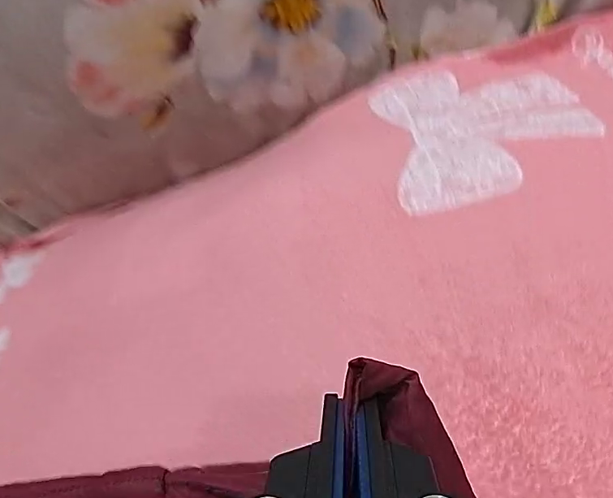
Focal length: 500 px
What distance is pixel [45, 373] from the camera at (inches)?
That's 16.8 inches.
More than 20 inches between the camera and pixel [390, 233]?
no
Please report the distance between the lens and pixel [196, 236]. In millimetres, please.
Pixel [196, 236] sits about 497 millimetres away.
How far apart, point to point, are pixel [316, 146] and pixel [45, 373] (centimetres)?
About 37.3 centimetres, straight-line.
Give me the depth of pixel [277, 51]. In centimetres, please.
The depth is 55.9 centimetres.
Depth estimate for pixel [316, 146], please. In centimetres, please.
Looks like 55.9 centimetres.
